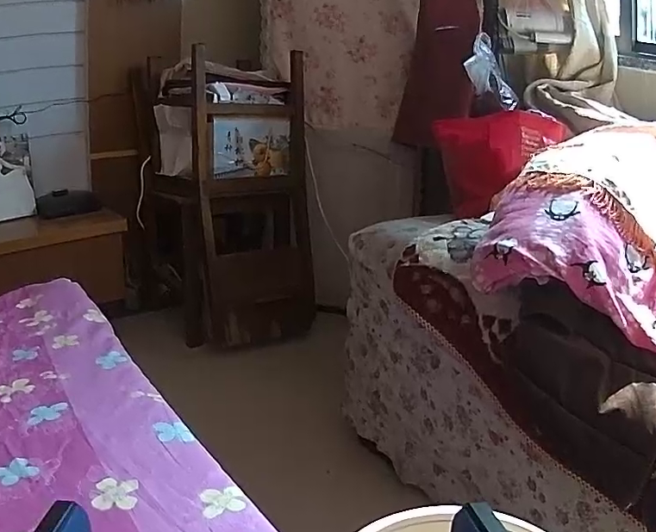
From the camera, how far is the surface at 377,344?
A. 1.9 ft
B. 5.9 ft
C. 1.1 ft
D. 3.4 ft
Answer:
D
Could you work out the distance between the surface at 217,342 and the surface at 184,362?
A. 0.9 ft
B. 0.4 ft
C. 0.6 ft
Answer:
B
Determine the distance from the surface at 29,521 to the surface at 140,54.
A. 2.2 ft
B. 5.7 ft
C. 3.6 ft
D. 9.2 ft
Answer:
B
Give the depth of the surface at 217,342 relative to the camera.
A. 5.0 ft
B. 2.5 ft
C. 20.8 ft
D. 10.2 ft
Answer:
A
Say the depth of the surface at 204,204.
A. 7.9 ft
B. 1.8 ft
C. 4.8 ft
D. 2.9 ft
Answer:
C
